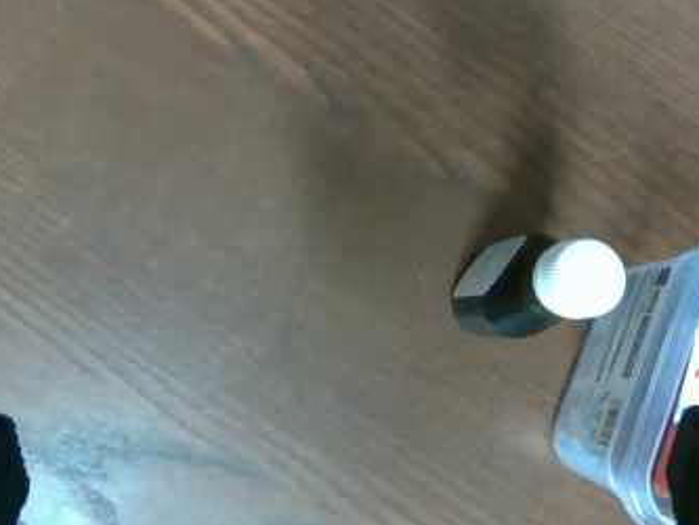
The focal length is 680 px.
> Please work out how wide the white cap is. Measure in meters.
0.033 meters.
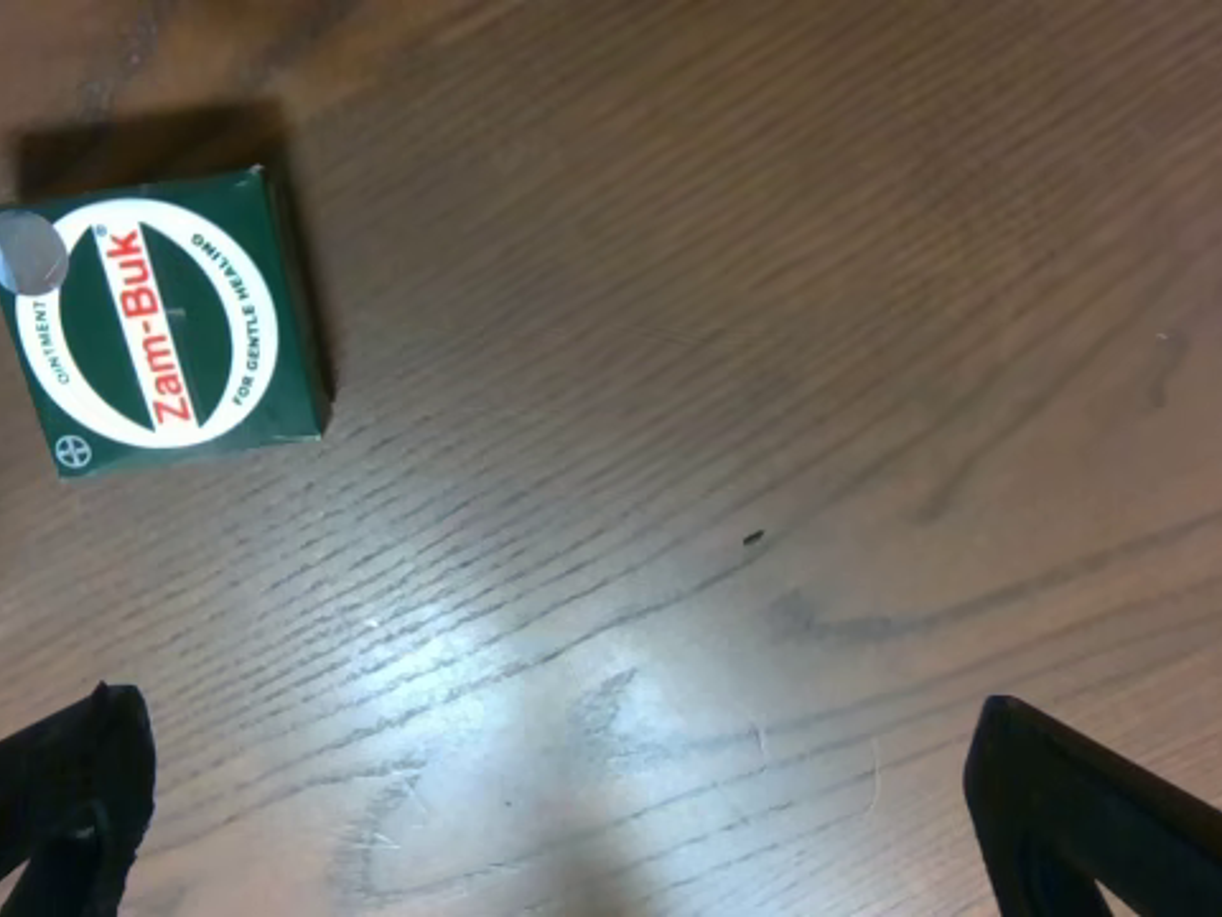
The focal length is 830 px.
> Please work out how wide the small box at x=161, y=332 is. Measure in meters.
0.062 meters.
